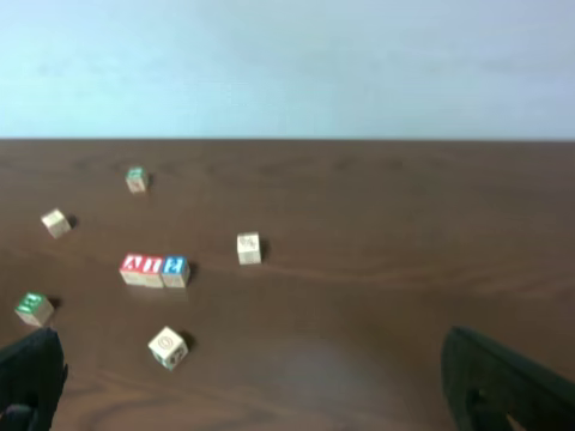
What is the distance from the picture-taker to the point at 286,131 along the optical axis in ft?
2.635

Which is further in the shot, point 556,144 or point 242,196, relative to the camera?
point 556,144

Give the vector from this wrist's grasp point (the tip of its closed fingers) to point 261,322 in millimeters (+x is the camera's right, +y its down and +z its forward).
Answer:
(-22, 98, 388)

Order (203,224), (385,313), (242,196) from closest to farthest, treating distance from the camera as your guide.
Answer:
(385,313) → (203,224) → (242,196)

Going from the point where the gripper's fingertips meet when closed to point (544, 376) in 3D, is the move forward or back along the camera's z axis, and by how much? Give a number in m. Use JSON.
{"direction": "back", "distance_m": 0.022}

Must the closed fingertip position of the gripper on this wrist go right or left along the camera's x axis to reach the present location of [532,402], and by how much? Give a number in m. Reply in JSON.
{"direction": "right", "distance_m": 0.052}

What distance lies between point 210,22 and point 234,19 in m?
0.045

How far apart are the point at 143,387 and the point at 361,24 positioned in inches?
24.73

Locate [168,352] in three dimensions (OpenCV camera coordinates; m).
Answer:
(-0.134, 0.154, 0.423)

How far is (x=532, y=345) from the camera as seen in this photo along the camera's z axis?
451 mm

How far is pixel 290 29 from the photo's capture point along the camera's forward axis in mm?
671

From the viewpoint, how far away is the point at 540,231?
0.572 meters

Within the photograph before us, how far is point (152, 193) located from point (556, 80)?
701mm

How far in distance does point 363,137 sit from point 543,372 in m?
0.746

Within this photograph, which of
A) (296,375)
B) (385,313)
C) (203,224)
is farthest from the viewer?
(203,224)

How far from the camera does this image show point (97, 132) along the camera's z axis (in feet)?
2.856

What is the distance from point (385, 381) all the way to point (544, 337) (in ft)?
0.611

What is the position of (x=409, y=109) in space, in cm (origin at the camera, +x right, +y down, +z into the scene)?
(22.1, -19.5, 74.0)

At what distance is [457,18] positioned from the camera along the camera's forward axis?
63.3 centimetres

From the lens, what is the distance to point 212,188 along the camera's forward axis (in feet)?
2.239

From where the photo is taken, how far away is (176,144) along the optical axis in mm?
794

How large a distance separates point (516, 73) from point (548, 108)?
9.0 cm

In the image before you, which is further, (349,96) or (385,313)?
(349,96)

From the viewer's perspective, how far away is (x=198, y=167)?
0.731 m

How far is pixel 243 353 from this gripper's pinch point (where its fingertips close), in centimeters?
38.3

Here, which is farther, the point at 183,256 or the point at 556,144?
the point at 556,144

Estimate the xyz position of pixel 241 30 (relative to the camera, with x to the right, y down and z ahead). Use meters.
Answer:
(-0.083, -0.329, 0.682)
